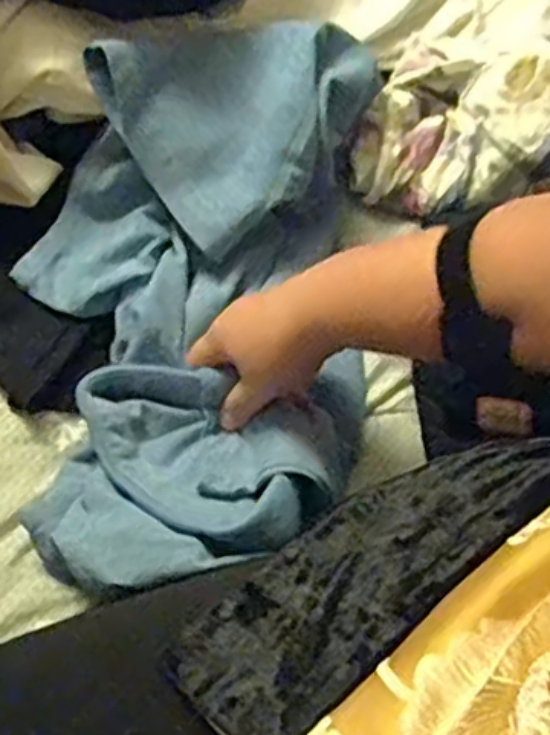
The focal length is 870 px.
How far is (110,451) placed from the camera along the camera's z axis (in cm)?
54.3

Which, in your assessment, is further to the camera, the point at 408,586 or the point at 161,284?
the point at 161,284

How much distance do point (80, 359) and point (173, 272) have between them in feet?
0.285

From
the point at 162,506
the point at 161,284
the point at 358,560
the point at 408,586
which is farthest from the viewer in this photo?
the point at 161,284

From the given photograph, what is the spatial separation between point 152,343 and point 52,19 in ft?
0.724

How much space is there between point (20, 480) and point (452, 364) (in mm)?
296

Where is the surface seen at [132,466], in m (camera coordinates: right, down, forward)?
(-0.090, 0.062, 0.541)

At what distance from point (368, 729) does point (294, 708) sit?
4.0 cm

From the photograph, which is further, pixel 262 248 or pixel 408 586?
pixel 262 248

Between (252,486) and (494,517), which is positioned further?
(252,486)

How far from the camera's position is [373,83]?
645 mm

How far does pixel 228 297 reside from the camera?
60.6 centimetres

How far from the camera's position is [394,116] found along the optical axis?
655mm

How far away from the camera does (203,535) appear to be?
0.496 metres

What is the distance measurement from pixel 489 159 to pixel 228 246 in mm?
203

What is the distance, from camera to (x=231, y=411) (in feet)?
1.836

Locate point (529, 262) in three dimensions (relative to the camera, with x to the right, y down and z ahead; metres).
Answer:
(0.115, -0.047, 0.403)

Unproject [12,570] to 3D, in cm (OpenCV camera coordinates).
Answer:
(-16.4, 12.7, 53.3)

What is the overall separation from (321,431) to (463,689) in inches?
10.85

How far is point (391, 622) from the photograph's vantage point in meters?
0.353

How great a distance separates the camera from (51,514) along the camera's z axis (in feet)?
1.718

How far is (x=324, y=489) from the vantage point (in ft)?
1.713

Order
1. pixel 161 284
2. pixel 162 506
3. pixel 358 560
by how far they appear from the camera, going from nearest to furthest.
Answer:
pixel 358 560
pixel 162 506
pixel 161 284
